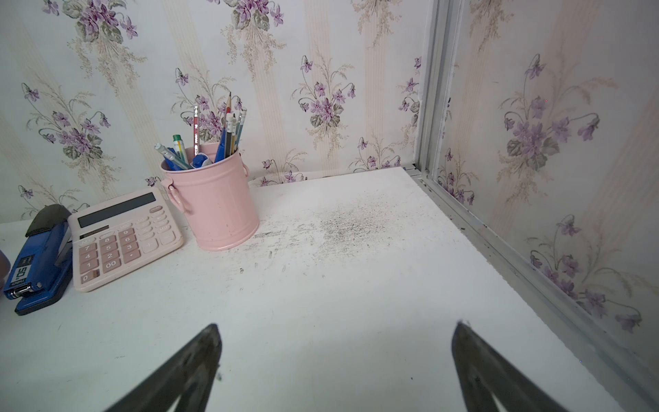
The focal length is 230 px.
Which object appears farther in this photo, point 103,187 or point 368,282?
point 103,187

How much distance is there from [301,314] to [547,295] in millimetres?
283

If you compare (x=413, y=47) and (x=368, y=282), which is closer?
(x=368, y=282)

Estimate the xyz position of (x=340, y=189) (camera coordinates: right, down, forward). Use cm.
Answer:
(2.3, -2.9, 44.4)

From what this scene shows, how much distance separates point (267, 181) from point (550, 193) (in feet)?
1.51

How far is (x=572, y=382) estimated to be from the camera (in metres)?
0.18

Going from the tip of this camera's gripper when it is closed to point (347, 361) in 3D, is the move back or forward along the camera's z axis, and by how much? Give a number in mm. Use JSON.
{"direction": "forward", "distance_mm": 105}

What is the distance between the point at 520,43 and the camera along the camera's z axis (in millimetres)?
294

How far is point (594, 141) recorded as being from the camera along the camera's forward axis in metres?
0.23

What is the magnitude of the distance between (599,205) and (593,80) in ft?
0.38

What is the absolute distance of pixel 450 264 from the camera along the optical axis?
0.28m

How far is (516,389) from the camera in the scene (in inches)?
2.48

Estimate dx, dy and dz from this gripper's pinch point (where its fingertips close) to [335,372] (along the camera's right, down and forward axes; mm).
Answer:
(5, 80, 99)

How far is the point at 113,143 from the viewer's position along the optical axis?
41.8 centimetres

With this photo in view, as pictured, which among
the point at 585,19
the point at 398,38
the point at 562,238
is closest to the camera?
the point at 585,19

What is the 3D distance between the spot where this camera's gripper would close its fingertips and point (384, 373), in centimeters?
13.2

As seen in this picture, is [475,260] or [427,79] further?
[427,79]

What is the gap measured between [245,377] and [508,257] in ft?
1.14

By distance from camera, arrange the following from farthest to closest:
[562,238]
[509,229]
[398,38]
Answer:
[398,38]
[509,229]
[562,238]

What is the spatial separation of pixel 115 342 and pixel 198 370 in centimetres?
23.2

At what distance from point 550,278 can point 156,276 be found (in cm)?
49.7

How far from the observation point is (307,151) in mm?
487

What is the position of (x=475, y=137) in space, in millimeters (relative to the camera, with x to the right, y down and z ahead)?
(242, -104, 381)

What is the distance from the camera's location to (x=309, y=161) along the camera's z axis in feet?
1.64

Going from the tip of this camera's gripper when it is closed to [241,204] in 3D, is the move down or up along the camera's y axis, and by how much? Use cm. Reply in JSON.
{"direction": "up", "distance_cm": 5.1}

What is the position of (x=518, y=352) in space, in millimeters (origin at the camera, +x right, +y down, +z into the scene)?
(161, 117, 196)

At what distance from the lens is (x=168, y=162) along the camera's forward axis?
0.30 m
